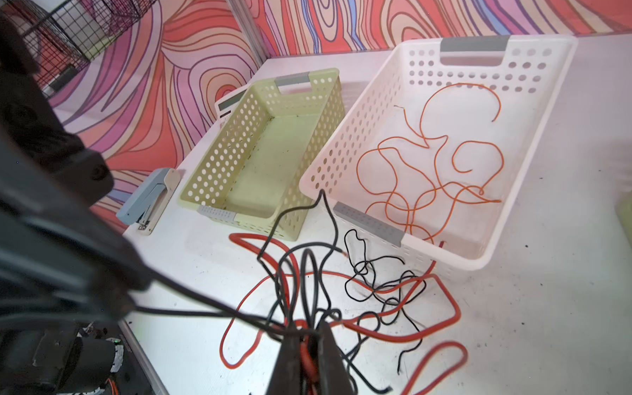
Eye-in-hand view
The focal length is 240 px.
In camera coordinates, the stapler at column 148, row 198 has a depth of 0.50 metres.
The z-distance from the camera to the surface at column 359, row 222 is 0.25 metres.
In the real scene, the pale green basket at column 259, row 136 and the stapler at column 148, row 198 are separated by 0.27 metres, point to point.
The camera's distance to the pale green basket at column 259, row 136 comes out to 0.53 metres.
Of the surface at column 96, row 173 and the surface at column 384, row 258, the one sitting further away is the surface at column 384, row 258.
